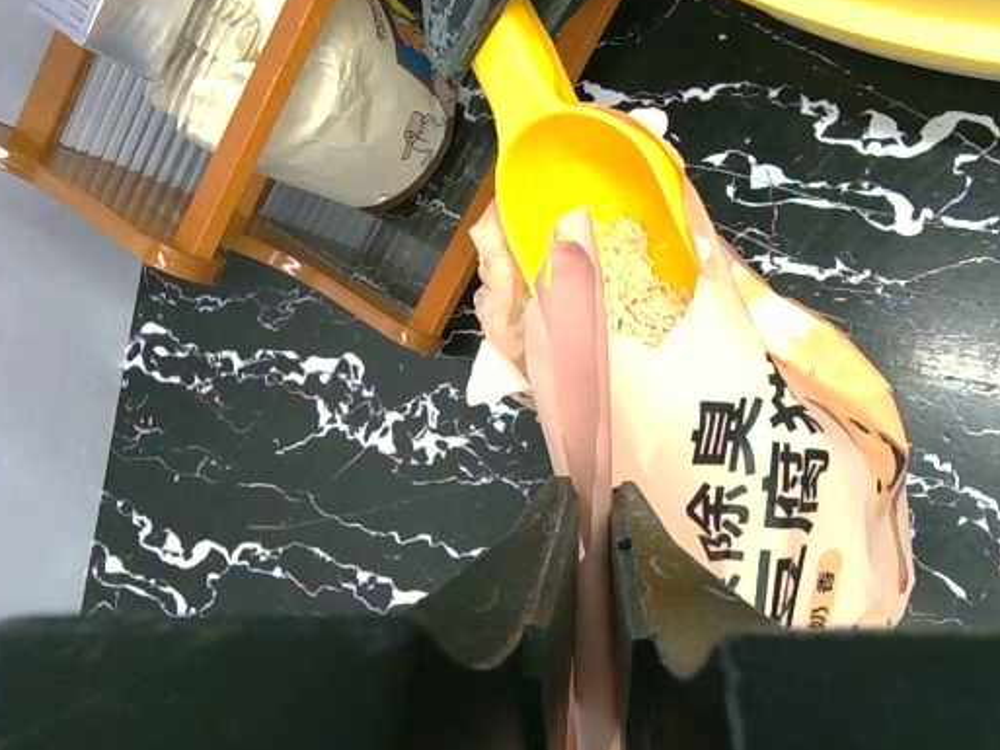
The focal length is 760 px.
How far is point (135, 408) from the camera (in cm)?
56.0
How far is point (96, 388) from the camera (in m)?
0.555
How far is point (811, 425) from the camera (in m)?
0.236
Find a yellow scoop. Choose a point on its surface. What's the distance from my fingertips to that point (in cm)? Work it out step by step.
Where the fingertips would meet: at (593, 497), depth ≈ 14.9 cm
Yellow scoop: at (568, 156), depth ≈ 23.7 cm
Ahead = object depth − fingertip depth = 23.7 − 14.9 = 8.8 cm
Right of the fingertips ≈ -0.9 cm
Down from the fingertips ≈ -9.5 cm
Distance = √(ahead² + right² + down²) = √(8.8² + (-0.9)² + (-9.5)²) = 13.0 cm
